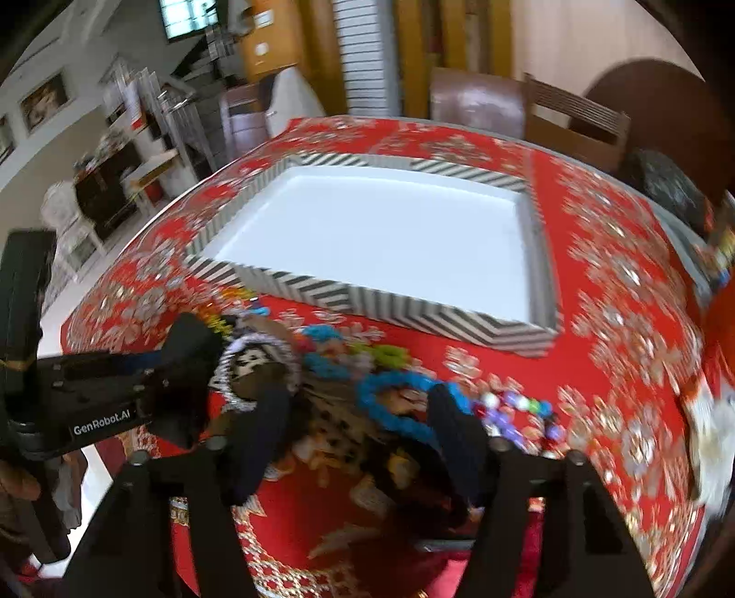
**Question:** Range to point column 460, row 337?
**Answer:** 18.8 centimeters

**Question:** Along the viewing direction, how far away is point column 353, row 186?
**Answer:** 33.6 centimeters

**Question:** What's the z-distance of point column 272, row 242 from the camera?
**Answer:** 28.4 centimeters

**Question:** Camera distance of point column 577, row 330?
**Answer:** 18.2 centimeters

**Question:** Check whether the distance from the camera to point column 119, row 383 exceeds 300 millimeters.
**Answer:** no

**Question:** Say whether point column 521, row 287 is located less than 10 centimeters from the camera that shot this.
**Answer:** no

